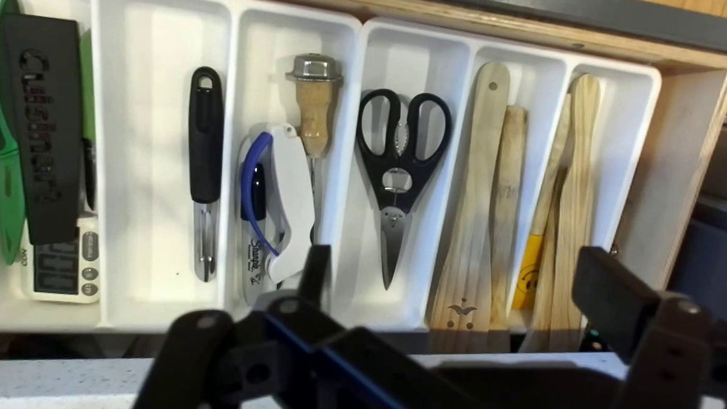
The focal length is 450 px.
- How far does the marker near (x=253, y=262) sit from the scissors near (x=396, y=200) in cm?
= 14.3
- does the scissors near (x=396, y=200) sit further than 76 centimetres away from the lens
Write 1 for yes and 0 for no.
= 0
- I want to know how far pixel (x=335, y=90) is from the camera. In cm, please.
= 37.9
